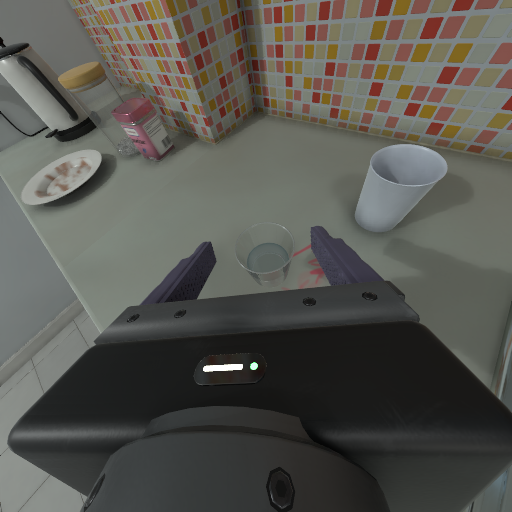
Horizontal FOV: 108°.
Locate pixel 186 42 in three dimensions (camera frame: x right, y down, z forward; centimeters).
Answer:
(-13.3, -40.8, 35.1)

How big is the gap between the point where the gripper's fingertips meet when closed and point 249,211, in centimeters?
19.4

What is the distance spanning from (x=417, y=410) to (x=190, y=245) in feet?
1.147

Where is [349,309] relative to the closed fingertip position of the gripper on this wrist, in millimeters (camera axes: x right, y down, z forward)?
(26, 28, -125)

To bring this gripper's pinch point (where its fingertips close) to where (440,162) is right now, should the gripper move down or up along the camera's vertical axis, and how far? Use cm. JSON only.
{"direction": "up", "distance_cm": 10.1}

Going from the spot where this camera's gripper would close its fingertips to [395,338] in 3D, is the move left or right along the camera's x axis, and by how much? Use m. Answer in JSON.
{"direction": "right", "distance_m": 0.032}

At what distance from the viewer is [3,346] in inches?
42.16

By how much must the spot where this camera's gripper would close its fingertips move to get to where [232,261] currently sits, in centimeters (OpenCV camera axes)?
(-4.5, 2.0, 12.7)

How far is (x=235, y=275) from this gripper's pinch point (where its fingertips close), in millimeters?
127

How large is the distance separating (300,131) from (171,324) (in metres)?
0.548

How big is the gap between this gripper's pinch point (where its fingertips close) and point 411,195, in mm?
193

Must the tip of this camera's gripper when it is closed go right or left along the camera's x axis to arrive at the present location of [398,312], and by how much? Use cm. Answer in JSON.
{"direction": "right", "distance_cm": 3.9}

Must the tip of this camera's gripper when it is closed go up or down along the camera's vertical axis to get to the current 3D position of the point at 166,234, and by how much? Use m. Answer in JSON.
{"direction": "up", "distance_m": 0.032}

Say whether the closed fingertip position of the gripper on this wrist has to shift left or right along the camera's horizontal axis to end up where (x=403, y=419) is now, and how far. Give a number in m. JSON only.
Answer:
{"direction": "right", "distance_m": 0.022}

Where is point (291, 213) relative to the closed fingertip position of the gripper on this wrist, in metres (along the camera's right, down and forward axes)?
(0.061, -0.068, 0.157)

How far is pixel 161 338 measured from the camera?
64 mm

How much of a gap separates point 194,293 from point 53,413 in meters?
0.093

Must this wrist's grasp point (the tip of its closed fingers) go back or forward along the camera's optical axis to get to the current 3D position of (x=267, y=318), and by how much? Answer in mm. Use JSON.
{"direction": "back", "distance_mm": 122}

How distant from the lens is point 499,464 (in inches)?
1.28

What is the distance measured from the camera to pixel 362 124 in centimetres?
41.4
